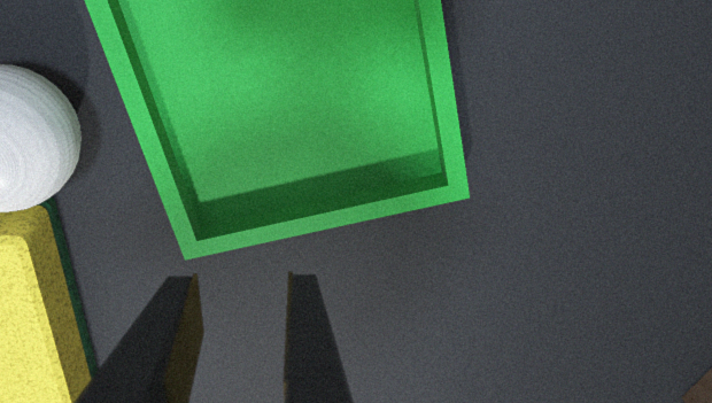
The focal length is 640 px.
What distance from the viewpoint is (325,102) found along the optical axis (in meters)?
0.188

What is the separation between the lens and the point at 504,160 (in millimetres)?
206

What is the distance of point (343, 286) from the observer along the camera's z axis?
22.4cm

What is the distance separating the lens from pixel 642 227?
223 mm

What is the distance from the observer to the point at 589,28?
188 mm

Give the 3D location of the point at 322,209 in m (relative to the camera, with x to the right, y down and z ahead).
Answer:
(-0.011, 0.002, 0.197)

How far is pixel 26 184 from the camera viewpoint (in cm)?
15.7

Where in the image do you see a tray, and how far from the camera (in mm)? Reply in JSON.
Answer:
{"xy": [273, 57], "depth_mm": 180}

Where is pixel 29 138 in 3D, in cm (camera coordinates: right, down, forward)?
(-8.1, -1.6, 15.3)

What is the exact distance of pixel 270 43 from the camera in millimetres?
178

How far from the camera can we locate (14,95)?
152 millimetres

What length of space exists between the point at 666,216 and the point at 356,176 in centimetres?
10.5
